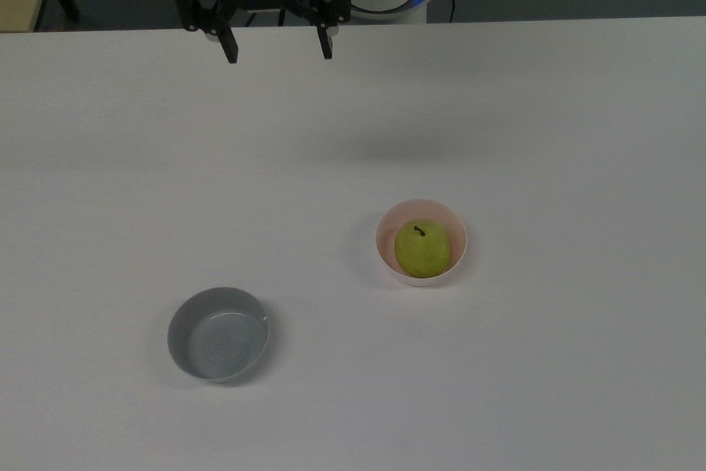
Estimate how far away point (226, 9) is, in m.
0.61
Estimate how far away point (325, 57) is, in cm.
66.5
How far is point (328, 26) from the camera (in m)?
0.63
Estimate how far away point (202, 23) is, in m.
0.63
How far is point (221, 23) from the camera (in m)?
0.63
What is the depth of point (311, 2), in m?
0.63
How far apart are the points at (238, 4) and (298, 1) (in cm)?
5.1
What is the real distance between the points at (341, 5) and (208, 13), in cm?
12.6
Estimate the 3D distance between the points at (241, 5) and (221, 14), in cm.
2.0
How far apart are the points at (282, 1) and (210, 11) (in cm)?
8.2
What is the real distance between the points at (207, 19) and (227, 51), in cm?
3.6
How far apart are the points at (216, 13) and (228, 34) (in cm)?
3.9
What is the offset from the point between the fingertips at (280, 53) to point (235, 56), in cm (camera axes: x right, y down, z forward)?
-4.3, 0.4, -0.4
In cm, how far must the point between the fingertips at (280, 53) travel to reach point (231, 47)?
4.6
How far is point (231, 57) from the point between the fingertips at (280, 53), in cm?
4.6
